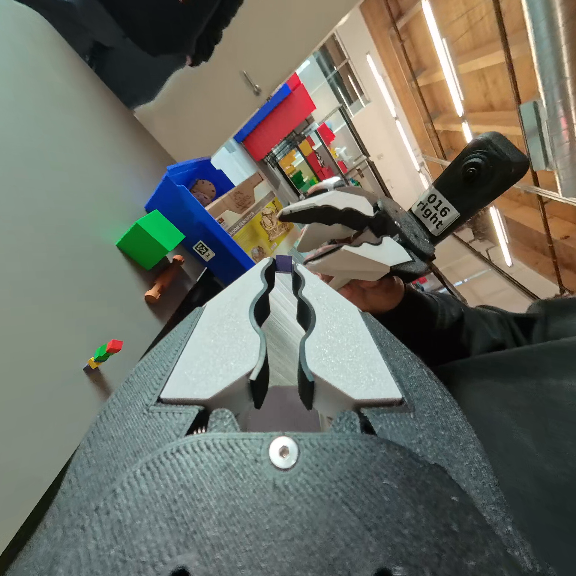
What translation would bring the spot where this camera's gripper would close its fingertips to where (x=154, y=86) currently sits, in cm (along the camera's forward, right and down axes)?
(63.7, -43.8, -64.3)

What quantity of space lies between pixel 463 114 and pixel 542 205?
5.956ft

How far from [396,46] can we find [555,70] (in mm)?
4051

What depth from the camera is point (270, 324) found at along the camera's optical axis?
79.88 inches

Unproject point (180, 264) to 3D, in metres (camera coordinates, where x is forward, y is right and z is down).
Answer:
(0.449, -0.199, -0.044)

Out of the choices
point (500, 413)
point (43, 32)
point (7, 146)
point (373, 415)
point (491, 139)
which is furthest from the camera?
point (43, 32)

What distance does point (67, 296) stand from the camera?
0.950 ft

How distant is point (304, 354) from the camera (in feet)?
0.254

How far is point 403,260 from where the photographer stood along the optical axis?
183 mm

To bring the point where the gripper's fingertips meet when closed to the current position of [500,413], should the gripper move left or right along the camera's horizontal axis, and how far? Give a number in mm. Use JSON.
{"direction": "right", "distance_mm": 210}

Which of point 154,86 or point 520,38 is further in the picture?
point 520,38

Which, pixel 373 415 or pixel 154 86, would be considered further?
pixel 154 86

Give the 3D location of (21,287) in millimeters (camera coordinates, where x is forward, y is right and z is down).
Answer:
(260, -286, -1)

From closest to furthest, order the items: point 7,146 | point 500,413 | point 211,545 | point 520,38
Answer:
point 211,545 → point 500,413 → point 7,146 → point 520,38

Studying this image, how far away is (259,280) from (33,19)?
2.646 ft

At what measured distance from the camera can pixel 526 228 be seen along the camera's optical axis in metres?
4.010

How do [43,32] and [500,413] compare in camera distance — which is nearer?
[500,413]

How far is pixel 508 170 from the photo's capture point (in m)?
0.170

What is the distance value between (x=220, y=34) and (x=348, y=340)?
45.79 inches

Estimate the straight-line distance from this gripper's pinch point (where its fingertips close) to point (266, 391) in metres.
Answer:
0.088

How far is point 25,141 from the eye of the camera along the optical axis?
343 mm

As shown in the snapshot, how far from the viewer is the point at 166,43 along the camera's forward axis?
69.7 centimetres

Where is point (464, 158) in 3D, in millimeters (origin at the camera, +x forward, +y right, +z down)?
(190, 139, -101)

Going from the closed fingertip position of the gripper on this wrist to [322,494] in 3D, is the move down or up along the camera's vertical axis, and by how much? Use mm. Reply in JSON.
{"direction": "down", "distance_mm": 52}

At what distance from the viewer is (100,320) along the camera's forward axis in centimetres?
30.6

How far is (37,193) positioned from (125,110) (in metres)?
0.397

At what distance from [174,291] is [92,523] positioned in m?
0.419
